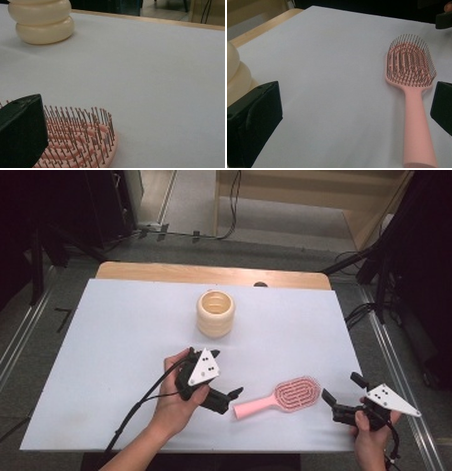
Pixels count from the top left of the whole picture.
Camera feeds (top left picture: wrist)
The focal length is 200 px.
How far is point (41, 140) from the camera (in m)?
0.08
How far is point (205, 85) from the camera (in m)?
0.23
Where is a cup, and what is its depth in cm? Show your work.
Location: (41, 17)
Edge pixels: (14, 19), (71, 19)
Span in pixels = 71 - 14 = 57 px
Real span: about 9.3 cm
Distance = focal length * real span / span in pixels = 200 * 9.3 / 57 = 32.6 cm
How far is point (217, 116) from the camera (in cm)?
19.2
